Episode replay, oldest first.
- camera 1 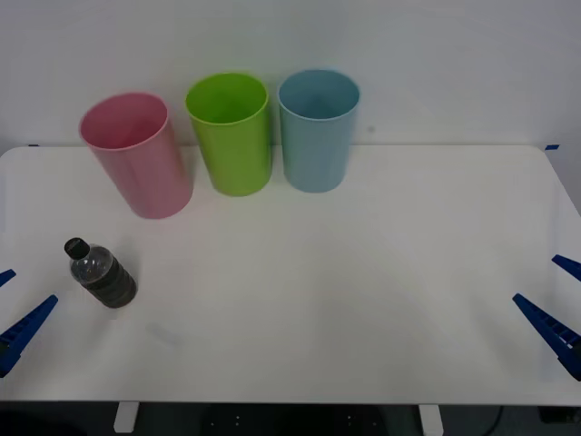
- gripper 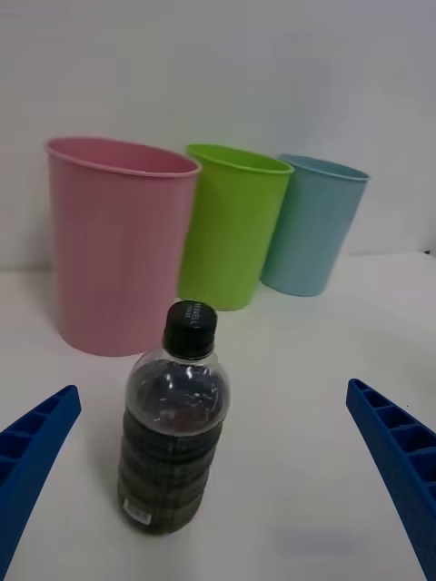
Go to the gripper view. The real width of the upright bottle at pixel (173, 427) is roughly 6.4 cm.
